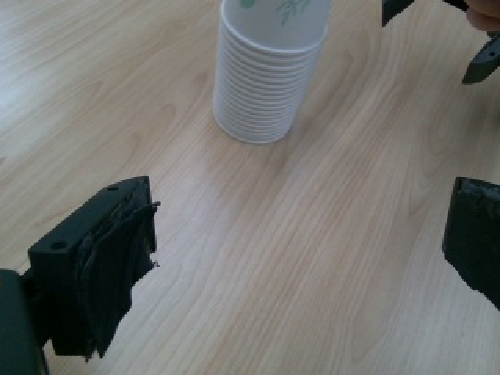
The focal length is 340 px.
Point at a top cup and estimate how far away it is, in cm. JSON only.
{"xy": [282, 25], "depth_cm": 19.8}
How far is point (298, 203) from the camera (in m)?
0.270
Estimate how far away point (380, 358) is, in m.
0.223
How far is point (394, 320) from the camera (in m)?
0.237
